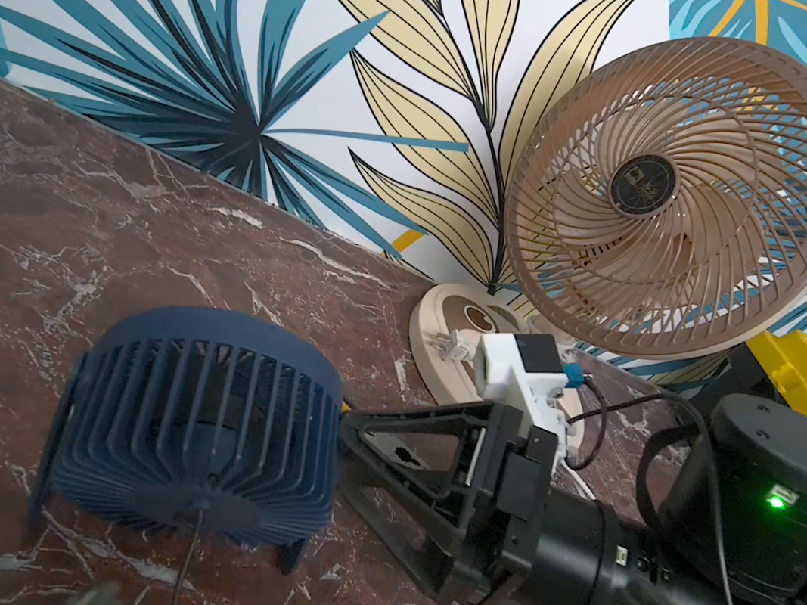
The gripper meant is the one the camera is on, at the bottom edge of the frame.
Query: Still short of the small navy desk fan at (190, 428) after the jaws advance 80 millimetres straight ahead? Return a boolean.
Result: True
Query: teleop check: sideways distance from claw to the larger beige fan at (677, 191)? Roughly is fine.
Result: 232 millimetres to the right.
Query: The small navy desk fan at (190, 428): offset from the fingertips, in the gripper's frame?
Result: 70 millimetres to the left / 43 millimetres down / 100 millimetres forward.
